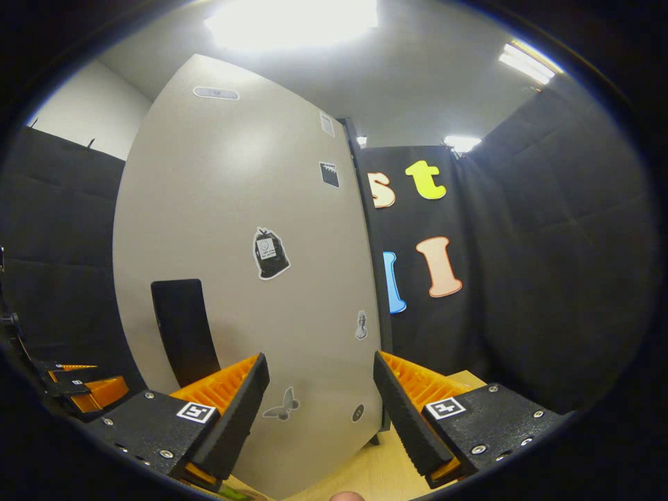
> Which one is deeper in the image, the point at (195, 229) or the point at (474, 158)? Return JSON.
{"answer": "point at (474, 158)"}
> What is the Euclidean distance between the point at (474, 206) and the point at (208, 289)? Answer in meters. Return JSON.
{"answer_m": 1.175}
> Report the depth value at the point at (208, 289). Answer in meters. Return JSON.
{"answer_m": 0.140}
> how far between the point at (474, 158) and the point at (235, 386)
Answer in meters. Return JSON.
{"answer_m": 1.352}
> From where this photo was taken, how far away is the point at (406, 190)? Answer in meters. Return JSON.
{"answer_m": 1.057}
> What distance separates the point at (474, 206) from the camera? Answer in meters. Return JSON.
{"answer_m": 0.948}
